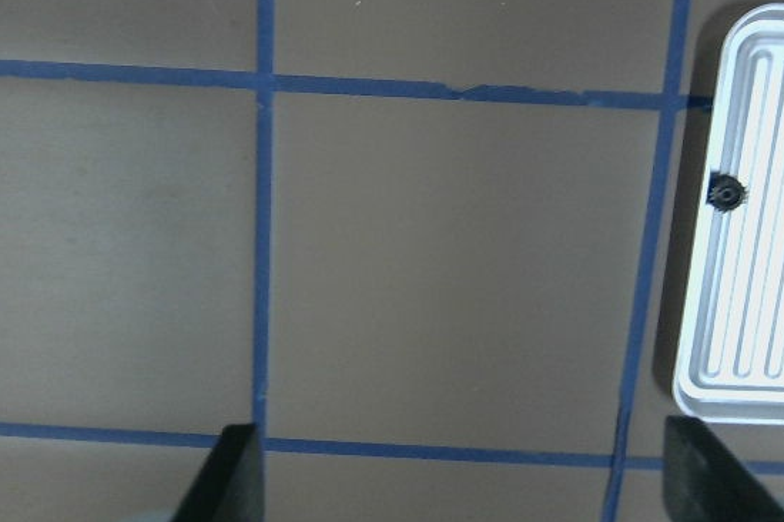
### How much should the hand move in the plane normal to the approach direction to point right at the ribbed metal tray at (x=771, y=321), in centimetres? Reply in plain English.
Move the gripper 21.9 cm right and 5.1 cm down.

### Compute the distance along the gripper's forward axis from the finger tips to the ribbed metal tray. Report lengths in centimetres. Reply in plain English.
Still 26.0 cm.

